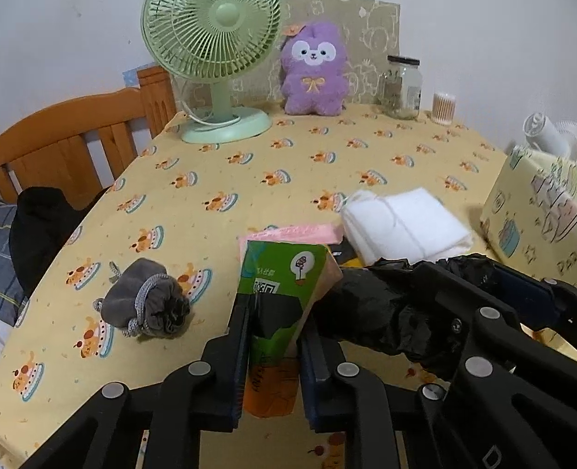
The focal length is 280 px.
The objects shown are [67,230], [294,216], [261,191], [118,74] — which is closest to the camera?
[294,216]

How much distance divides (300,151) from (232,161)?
0.327 ft

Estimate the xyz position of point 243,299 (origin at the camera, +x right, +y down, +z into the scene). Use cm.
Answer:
(-1.9, 2.7, 11.4)

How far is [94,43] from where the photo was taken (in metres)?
0.47

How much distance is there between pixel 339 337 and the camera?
0.391 ft

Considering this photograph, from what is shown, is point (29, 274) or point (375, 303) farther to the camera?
point (29, 274)

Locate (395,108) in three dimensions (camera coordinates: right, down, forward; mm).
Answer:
(235, -273, 546)

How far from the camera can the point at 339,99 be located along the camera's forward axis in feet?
1.76

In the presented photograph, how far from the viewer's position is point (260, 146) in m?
0.43

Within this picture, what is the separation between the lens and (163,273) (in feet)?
0.59

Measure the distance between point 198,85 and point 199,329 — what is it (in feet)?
2.03

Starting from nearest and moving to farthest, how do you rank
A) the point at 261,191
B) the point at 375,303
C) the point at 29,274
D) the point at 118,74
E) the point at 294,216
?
the point at 375,303 → the point at 294,216 → the point at 261,191 → the point at 29,274 → the point at 118,74

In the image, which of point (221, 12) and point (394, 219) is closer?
point (394, 219)

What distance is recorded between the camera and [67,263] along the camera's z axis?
0.23 metres

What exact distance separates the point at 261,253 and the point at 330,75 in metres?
0.52

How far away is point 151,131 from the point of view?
0.62m

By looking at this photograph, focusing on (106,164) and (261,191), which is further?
(106,164)

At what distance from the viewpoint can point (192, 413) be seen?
5.8 cm

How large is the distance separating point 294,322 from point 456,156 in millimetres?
441

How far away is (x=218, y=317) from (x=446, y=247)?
0.552 feet

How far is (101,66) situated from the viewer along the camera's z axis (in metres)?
0.51

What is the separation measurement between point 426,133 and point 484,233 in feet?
1.03

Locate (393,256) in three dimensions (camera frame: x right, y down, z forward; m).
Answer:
(0.069, 0.014, 0.177)
